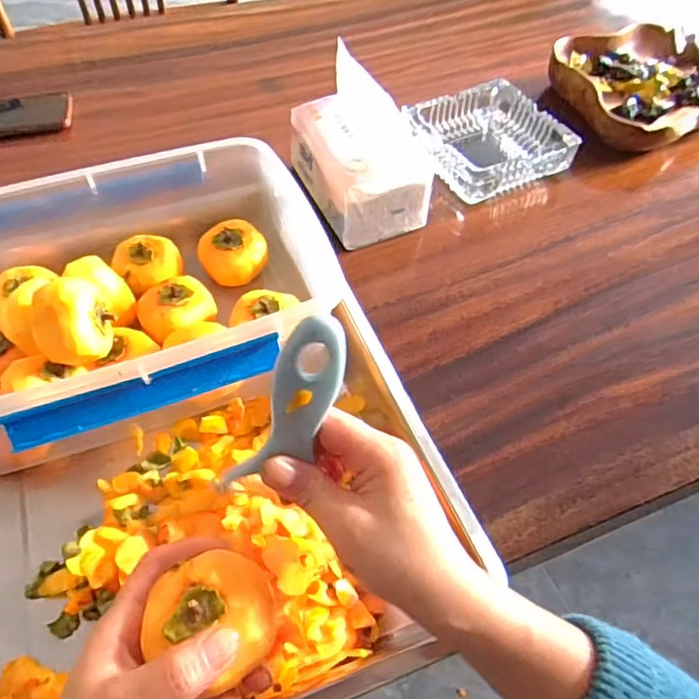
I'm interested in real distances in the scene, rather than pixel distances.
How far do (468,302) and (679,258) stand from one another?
239 mm

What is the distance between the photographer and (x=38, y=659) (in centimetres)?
34.0

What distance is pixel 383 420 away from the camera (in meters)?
0.435

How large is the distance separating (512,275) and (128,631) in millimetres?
458

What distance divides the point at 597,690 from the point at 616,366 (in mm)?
309

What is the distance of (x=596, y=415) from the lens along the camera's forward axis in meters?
0.473

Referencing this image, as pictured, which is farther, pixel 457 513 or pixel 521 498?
pixel 521 498

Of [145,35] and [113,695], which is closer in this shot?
[113,695]

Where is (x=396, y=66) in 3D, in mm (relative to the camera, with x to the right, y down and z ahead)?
(66, -394, 796)

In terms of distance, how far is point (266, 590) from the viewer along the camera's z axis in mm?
269

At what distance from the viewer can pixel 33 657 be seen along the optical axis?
34.0 cm

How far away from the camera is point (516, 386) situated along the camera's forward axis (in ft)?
1.609

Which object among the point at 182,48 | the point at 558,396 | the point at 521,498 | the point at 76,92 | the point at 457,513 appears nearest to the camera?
the point at 457,513

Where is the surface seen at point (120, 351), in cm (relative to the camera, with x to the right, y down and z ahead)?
(-17.8, 0.2, 43.2)

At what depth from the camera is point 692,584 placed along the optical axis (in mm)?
1147

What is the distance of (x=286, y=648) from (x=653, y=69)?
81.4 cm

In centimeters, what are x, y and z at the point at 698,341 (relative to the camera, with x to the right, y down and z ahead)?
(32.1, -0.7, 52.5)

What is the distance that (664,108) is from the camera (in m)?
0.724

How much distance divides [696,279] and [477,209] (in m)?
0.236

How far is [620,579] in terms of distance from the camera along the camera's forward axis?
1128mm

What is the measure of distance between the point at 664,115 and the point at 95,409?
2.424 ft

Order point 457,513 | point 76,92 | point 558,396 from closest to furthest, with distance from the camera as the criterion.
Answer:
point 457,513
point 558,396
point 76,92

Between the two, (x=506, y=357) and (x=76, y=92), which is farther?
(x=76, y=92)
